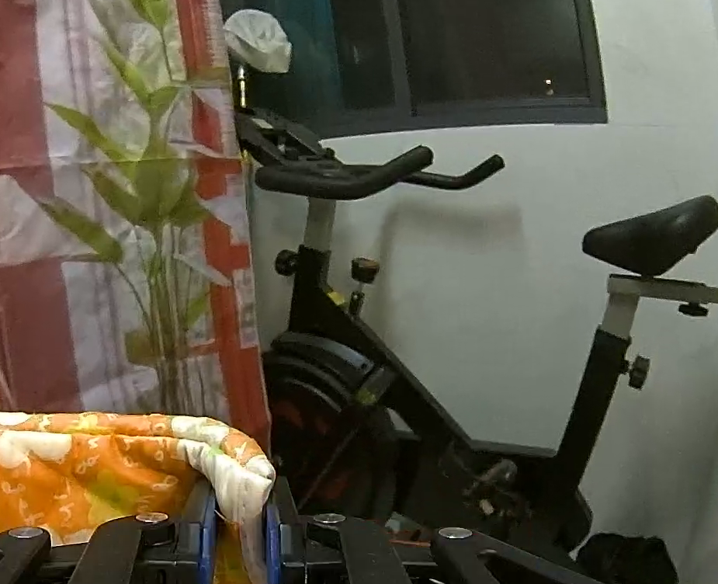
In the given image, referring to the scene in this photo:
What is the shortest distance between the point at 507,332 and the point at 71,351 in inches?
34.32

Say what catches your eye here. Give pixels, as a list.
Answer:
- quilt (35, 474)

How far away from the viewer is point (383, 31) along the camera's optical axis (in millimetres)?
1400

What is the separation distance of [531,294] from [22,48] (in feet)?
3.376

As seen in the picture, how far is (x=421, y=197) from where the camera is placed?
128.5 cm

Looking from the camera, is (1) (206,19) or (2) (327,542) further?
(1) (206,19)

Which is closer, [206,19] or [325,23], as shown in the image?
[206,19]

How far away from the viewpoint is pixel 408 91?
1.379 m

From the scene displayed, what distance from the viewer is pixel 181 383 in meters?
0.911

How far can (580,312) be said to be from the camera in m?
1.149

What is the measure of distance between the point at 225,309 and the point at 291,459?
392mm

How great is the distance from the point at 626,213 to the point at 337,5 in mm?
941

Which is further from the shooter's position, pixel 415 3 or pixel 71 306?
pixel 415 3

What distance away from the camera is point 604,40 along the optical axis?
103.1cm

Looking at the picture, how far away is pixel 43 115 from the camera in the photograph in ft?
2.200

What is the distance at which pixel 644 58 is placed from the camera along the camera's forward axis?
39.21 inches

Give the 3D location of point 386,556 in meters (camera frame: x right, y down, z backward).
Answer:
(0.005, 0.040, -0.082)

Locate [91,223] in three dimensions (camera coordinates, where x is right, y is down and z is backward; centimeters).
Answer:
(-37.1, -10.4, -75.1)
